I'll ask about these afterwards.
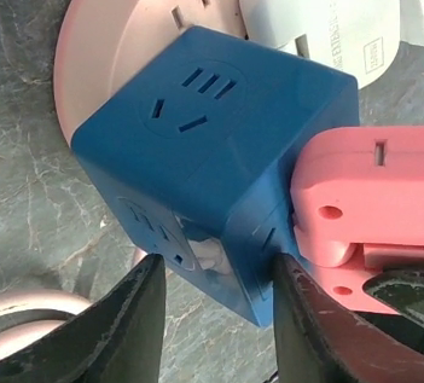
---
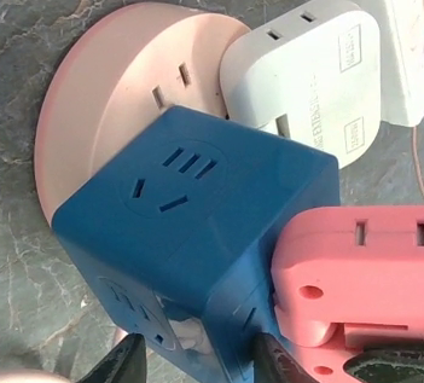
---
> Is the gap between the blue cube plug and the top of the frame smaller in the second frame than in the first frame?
No.
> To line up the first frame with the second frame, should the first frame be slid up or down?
Down.
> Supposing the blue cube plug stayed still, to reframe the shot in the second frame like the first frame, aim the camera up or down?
Down.
